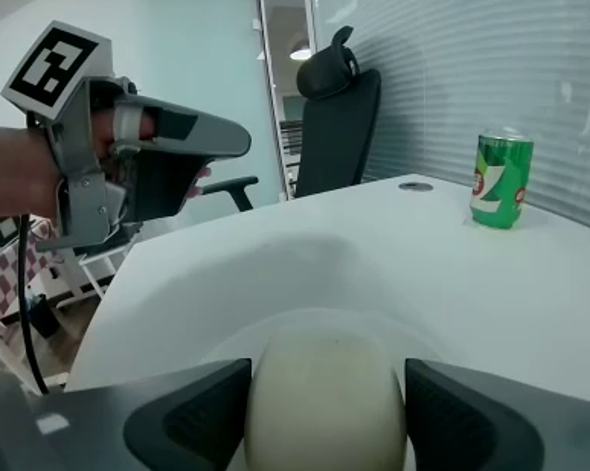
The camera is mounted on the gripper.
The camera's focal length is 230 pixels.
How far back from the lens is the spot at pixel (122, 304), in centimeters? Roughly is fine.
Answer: 22 cm from the camera.
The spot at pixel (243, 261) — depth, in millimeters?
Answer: The spot at pixel (243, 261) sits about 256 mm away.
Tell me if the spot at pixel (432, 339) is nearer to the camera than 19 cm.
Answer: Yep
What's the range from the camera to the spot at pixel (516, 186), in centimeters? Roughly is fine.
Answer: Around 18 cm.
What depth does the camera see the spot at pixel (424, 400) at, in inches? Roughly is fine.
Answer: I'd say 2 in.
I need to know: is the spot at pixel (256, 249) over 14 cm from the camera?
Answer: Yep
